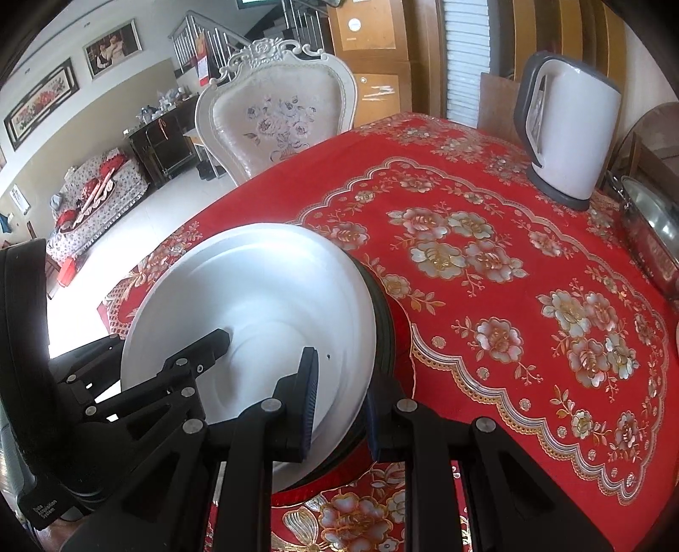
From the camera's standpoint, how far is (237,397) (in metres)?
0.154

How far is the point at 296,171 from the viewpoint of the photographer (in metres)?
0.406

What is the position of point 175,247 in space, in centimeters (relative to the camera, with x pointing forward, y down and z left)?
(33.5, -6.2, 24.1)

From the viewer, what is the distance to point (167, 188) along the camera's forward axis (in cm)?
229.1

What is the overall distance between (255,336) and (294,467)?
0.340 feet

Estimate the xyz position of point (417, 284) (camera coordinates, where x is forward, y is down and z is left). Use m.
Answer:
(0.240, -0.005, -0.077)

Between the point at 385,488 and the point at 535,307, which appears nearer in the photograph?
the point at 385,488

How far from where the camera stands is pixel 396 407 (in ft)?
0.249

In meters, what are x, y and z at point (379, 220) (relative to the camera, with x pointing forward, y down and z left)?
(0.301, -0.082, -0.050)

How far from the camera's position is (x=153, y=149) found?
204.0 centimetres

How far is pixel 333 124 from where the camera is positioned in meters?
0.682

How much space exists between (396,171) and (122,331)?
454 mm

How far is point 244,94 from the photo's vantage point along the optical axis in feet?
1.799

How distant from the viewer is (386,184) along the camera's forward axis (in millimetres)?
346

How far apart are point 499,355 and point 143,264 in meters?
0.469

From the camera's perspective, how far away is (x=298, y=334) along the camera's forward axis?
6.39 inches

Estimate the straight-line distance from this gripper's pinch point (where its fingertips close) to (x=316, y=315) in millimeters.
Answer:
36

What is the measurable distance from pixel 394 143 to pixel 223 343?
454 mm

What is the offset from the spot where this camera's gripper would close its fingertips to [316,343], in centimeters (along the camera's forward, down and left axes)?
(2.6, -0.4, 1.3)

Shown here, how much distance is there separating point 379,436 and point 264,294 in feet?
0.408

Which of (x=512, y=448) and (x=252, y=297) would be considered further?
(x=252, y=297)

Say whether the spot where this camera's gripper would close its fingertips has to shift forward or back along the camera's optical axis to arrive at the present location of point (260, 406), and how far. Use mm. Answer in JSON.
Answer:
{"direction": "back", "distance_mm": 53}

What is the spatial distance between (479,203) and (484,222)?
4.1cm

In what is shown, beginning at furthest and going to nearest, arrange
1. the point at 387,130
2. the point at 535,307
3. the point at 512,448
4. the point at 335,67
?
1. the point at 335,67
2. the point at 387,130
3. the point at 535,307
4. the point at 512,448

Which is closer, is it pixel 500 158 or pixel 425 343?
pixel 425 343

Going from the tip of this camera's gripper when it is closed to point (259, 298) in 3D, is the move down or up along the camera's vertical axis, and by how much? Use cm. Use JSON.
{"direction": "up", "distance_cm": 3.0}

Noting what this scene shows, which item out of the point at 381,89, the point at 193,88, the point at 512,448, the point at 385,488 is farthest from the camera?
the point at 193,88
